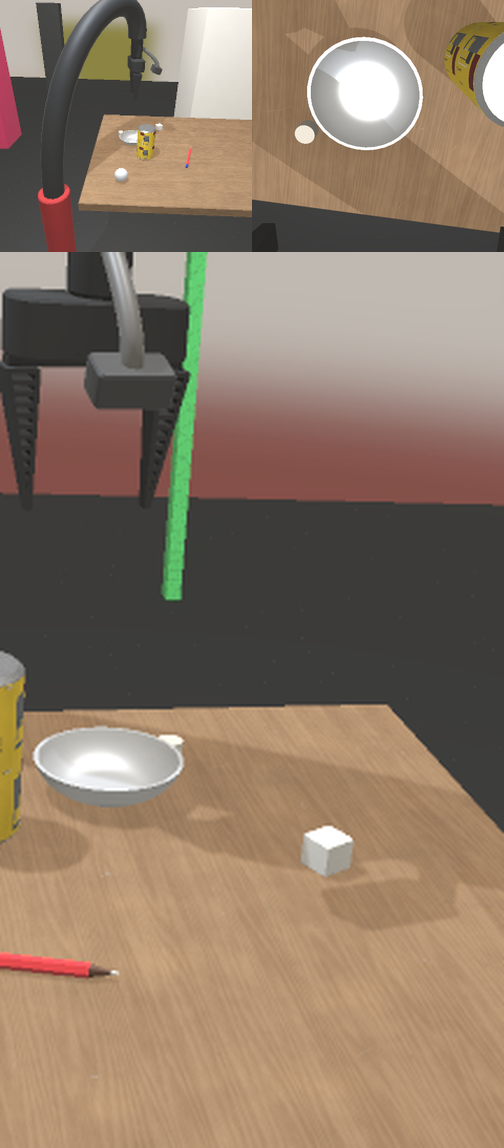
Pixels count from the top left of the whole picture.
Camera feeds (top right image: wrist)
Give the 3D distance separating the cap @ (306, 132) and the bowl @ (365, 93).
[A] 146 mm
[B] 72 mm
B
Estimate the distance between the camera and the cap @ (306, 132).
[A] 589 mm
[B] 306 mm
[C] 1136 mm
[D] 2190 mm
B
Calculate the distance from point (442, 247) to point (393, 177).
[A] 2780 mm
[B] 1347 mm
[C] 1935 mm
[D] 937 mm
B
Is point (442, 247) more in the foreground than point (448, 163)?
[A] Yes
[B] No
B
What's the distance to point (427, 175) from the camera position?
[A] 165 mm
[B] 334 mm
B
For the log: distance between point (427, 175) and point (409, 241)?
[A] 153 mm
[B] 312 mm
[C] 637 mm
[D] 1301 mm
D
